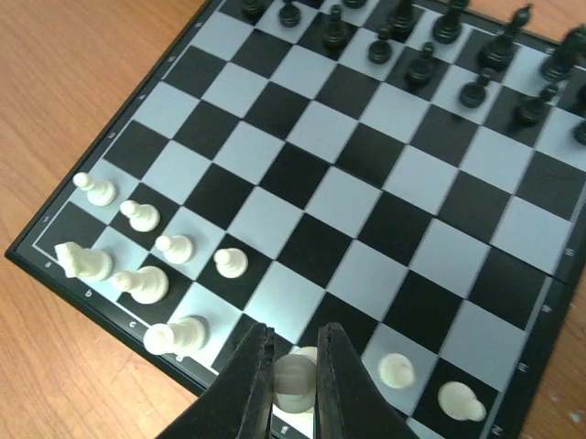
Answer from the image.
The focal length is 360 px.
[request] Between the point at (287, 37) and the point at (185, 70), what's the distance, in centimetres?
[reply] 7.1 cm
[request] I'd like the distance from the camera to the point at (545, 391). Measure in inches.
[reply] 7.1 in
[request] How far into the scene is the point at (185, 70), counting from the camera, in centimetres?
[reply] 23.3 cm
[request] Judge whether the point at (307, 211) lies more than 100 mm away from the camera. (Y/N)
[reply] Y
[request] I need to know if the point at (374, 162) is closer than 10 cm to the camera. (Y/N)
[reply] N
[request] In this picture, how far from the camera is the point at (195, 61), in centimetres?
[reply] 23.4 cm
